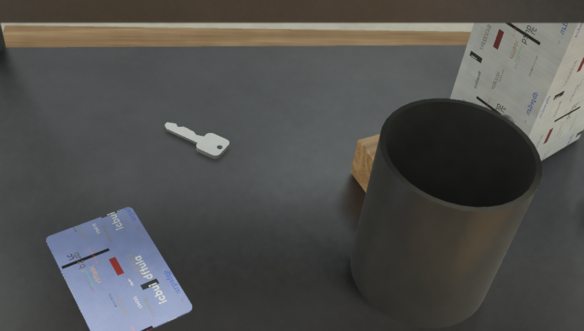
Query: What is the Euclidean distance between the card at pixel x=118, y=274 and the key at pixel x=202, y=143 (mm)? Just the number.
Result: 117
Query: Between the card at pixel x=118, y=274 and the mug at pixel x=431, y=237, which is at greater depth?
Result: card
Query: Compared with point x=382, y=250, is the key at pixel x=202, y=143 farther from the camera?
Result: yes
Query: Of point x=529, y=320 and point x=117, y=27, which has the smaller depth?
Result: point x=529, y=320
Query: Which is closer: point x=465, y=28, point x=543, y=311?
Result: point x=543, y=311
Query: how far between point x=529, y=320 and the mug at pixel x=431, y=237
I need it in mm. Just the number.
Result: 107
